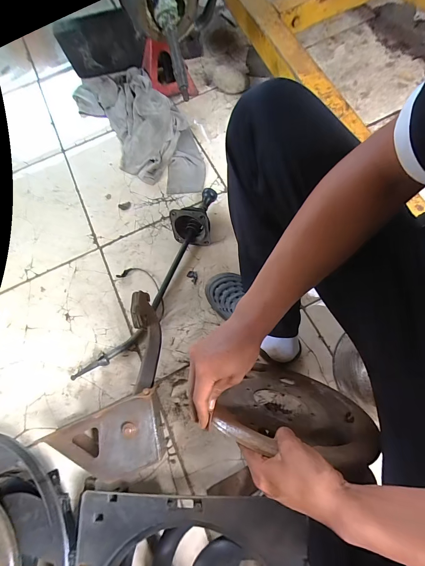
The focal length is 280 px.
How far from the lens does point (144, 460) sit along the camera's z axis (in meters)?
0.56

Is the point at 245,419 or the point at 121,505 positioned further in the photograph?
the point at 121,505

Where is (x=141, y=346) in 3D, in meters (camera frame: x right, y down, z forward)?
(-0.173, 0.155, 0.685)

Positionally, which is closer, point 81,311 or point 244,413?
point 244,413

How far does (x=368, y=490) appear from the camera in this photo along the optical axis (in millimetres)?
295

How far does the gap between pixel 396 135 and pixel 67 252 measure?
76.1cm

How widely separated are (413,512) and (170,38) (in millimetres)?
948

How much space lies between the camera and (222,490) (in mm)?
569

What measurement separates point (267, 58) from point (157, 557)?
1262 mm

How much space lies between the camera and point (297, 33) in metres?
0.82

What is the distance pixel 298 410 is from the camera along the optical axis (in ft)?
2.03

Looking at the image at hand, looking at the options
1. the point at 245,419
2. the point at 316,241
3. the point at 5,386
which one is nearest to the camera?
the point at 316,241

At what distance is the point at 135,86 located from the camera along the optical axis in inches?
34.31

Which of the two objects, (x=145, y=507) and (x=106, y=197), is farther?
(x=106, y=197)

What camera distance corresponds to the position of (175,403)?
63.8 cm

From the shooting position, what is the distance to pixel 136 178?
83.6cm

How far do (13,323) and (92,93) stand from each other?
75.9cm

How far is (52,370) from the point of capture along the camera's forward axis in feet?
2.20

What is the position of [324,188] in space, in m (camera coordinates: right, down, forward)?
(0.118, -0.100, 0.296)

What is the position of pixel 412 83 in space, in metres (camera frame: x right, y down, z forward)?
(0.582, -0.581, 0.817)

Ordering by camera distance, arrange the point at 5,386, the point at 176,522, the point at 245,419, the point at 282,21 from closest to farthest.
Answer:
the point at 245,419 → the point at 176,522 → the point at 5,386 → the point at 282,21

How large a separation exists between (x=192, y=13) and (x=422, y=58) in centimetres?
66.4

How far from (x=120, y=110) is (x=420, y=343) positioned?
984mm
